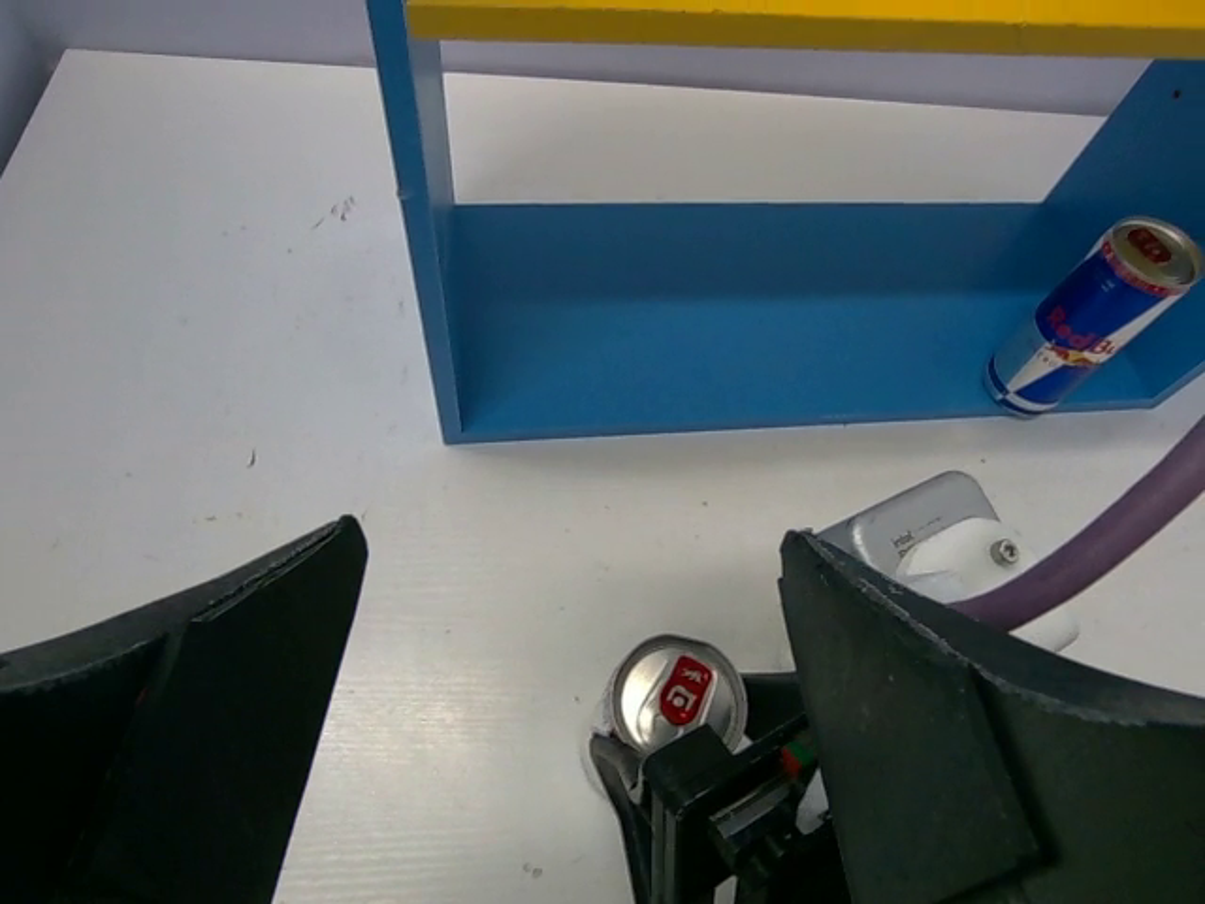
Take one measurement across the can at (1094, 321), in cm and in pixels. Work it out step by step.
True size ≈ 4.9 cm
Opposite edges: (1059, 286), (1120, 347)
Size in the image = √((1120 - 1059)² + (347 - 286)²) = 86 px
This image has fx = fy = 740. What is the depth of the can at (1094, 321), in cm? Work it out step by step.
Distance = focal length · true size / size in the image = 740 · 4.9 / 86 = 42.2 cm
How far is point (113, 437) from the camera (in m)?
0.445
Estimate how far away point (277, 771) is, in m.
0.112
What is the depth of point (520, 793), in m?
0.371
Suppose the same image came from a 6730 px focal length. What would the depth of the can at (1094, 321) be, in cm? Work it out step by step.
Distance = focal length · true size / size in the image = 6730 · 4.9 / 86 = 383.5 cm
